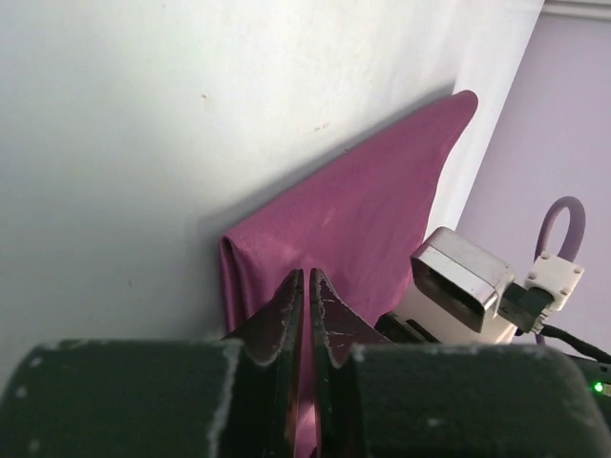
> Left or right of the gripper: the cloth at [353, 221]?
Right
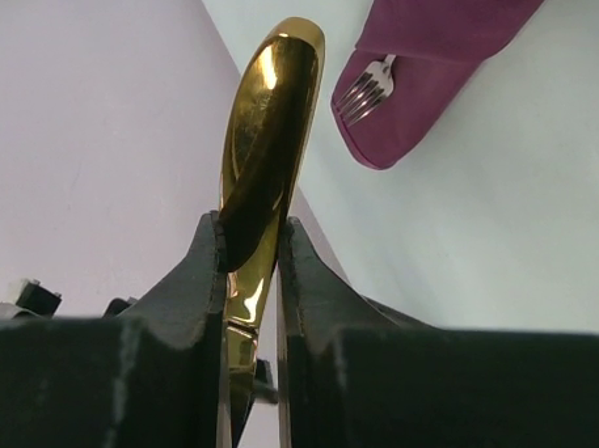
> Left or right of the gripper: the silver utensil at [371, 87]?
Right
